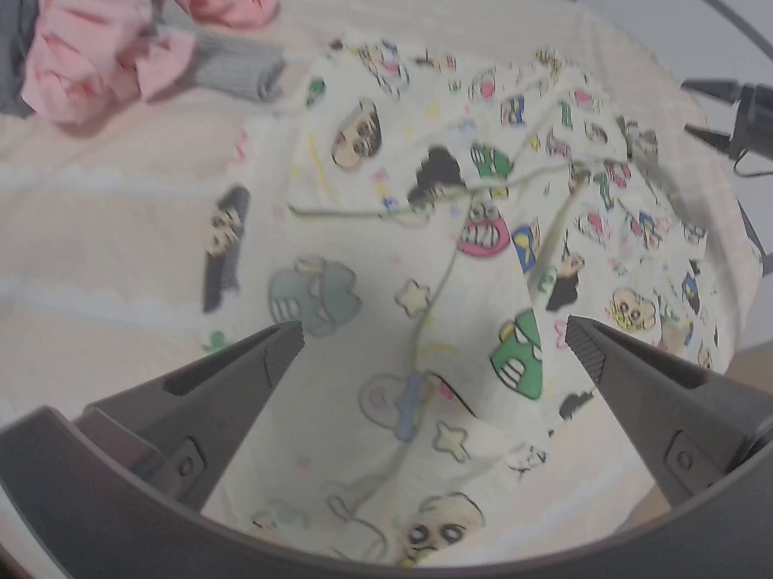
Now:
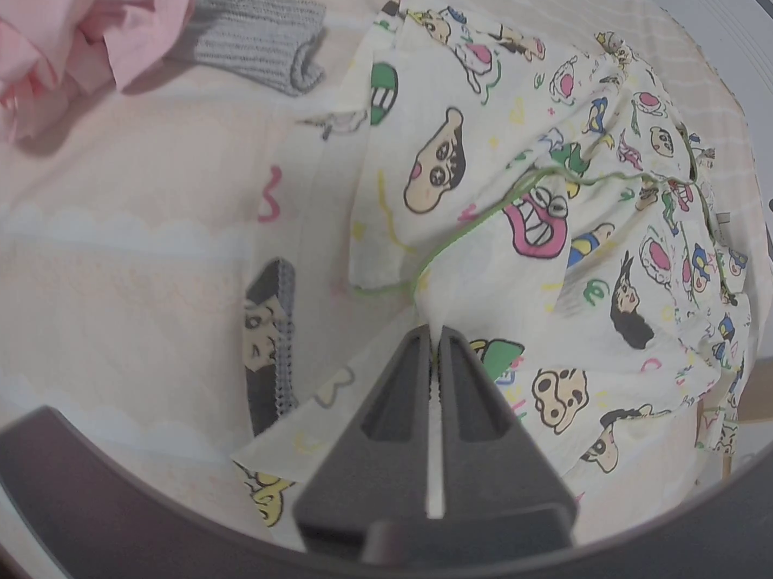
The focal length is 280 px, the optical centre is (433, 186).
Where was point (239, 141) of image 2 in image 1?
[223, 129]
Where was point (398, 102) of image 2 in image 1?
[324, 97]
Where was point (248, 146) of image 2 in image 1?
[228, 132]
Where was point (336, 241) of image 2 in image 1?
[278, 181]
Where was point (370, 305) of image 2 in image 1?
[297, 222]
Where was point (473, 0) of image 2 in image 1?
[410, 33]
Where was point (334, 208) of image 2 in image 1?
[278, 159]
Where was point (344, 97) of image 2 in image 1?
[292, 101]
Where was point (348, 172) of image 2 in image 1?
[287, 137]
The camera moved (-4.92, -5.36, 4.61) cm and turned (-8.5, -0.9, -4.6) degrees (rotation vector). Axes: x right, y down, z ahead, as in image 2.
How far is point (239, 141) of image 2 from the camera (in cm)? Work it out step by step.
Same point in image 1: (223, 129)
Lens distortion: too large to triangulate
Estimated depth ≈ 11.1 cm
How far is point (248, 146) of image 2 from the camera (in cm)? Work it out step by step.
Same point in image 1: (228, 132)
Lens distortion: too large to triangulate
Estimated depth ≈ 11.2 cm
